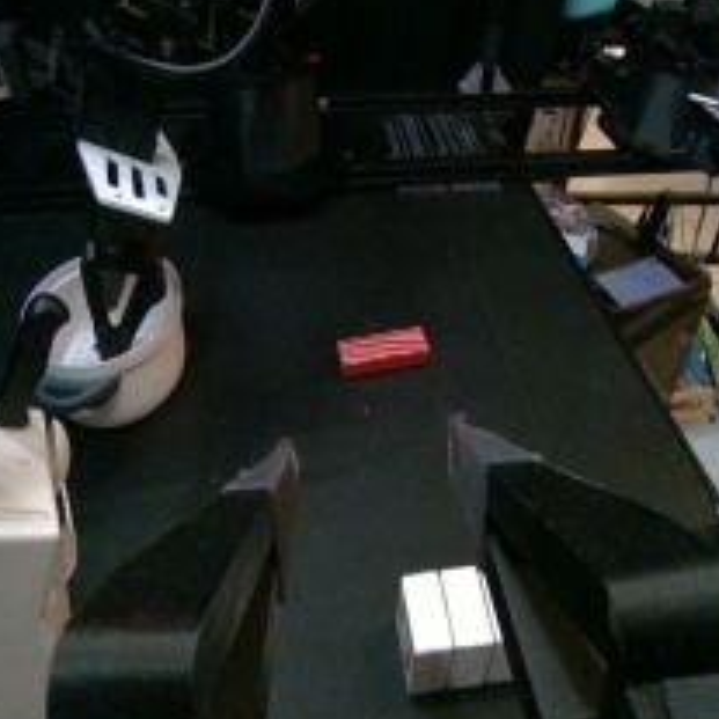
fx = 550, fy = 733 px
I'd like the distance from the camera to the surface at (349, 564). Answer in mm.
362 mm

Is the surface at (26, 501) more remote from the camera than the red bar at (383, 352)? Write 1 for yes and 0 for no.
0

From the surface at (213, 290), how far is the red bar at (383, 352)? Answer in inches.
7.1 in

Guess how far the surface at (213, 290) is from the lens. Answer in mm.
535 mm

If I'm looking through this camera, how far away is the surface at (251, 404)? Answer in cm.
44.6 cm

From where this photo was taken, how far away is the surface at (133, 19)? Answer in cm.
32.6 cm

